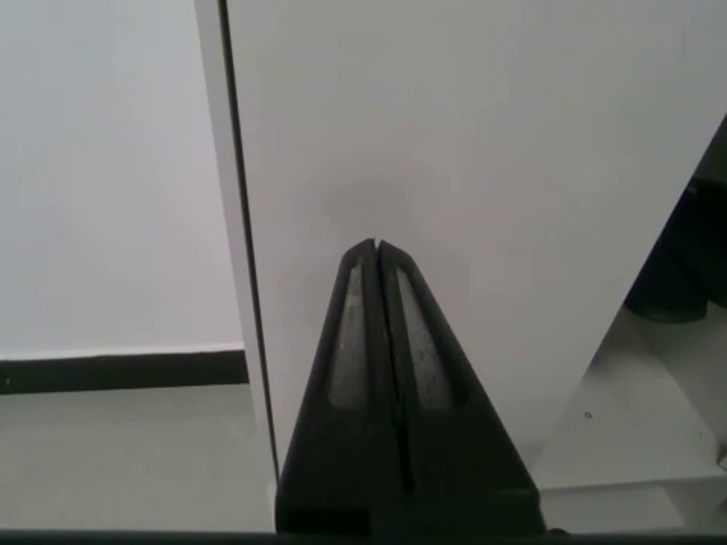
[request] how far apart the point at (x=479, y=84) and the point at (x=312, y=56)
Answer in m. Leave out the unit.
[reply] 0.07
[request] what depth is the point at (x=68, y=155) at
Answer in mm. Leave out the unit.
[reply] 457
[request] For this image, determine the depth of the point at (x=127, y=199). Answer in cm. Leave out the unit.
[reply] 49
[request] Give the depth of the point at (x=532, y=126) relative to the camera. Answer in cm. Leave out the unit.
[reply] 22
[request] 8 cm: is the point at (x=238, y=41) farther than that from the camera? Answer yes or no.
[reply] Yes.
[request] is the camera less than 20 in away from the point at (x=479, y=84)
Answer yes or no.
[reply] Yes.
